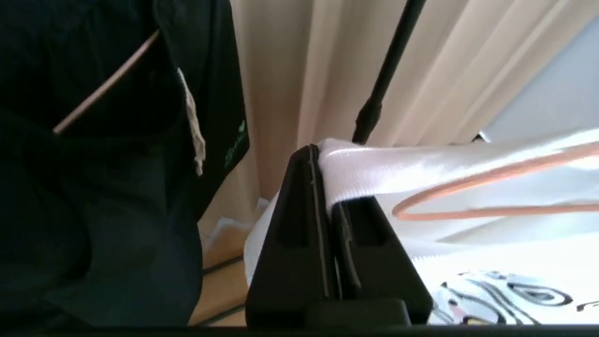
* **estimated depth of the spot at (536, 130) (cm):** 115.9
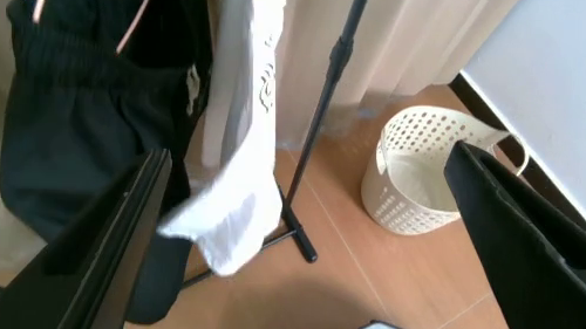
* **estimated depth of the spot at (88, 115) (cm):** 31.1
